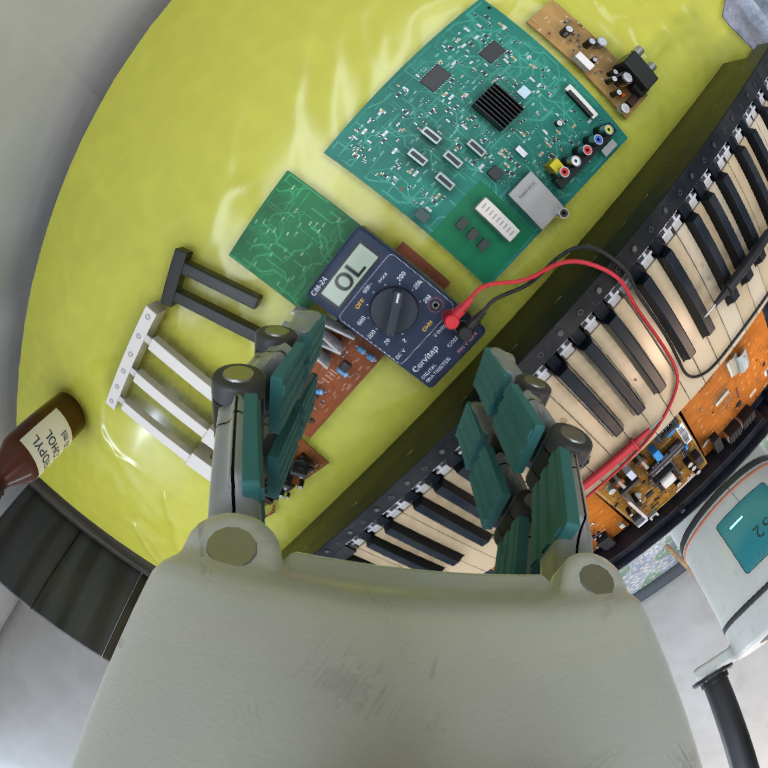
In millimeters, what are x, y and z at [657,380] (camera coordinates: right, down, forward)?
(216, -3, 235)

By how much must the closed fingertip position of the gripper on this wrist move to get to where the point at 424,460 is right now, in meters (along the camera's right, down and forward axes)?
(0.026, 0.053, 0.130)

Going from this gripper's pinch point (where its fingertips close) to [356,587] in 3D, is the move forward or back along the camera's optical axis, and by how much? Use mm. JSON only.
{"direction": "back", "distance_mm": 102}

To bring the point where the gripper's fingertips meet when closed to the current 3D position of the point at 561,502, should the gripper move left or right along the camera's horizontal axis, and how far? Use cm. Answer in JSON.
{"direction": "right", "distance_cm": 3.6}

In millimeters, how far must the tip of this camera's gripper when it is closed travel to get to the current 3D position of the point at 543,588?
103

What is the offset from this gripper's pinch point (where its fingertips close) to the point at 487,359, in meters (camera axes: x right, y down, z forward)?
(0.038, -0.016, 0.001)

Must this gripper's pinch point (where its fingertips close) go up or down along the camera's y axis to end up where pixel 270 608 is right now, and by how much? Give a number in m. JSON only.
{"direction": "down", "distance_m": 0.023}

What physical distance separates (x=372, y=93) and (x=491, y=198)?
121 mm

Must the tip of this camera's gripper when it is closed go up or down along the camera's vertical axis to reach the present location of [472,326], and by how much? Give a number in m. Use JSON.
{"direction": "up", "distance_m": 0.046}

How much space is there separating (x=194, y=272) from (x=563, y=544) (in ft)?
1.00

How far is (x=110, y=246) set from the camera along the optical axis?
0.26 metres

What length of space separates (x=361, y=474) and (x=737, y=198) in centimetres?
43.2

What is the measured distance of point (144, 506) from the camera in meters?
0.42

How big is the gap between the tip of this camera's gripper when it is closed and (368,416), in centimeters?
19.4

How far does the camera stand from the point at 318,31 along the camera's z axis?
0.19 meters

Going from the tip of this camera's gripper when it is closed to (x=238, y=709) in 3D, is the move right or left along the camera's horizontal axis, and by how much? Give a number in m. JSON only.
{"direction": "left", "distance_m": 0.020}

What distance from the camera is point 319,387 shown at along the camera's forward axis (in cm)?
32.2

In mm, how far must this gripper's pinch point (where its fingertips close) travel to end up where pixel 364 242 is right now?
139

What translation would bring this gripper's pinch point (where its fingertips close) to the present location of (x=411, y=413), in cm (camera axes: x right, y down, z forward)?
(2.0, 2.2, 18.9)

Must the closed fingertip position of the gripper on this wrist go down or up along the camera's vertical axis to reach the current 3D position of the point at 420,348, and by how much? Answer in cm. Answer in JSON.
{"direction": "up", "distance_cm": 3.3}
